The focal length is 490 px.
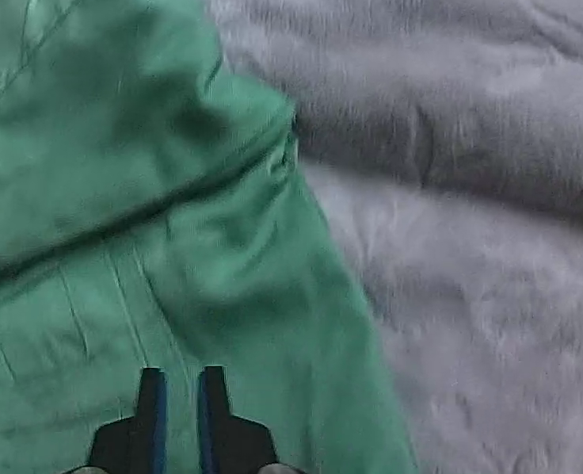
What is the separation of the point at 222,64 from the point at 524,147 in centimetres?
10.6

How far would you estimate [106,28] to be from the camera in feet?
0.564

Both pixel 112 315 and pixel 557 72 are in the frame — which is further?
pixel 112 315

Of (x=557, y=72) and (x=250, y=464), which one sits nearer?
(x=250, y=464)

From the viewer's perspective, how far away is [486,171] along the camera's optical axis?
139 mm

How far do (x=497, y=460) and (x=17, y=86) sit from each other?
24.4 centimetres

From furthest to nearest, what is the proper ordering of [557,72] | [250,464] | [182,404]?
[182,404], [557,72], [250,464]

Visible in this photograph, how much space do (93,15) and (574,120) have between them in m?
0.183

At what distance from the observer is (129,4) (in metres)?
0.167

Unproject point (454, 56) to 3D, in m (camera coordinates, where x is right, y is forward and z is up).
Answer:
(0.055, 0.143, 0.057)

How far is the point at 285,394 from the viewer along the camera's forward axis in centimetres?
15.0

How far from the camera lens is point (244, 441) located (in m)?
0.085

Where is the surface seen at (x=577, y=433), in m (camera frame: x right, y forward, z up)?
(0.091, 0.121, -0.056)

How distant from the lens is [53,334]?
0.604 ft

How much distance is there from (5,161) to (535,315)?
22.0cm

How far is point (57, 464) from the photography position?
0.584 feet

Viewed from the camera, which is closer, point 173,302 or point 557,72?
point 557,72

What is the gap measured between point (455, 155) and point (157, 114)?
10.2cm

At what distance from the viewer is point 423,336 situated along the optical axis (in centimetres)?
14.2

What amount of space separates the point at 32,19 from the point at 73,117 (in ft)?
0.212

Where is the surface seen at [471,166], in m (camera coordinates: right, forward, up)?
(0.056, 0.141, 0.021)

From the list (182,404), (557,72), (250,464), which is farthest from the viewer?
(182,404)

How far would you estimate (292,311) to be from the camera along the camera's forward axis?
0.499ft
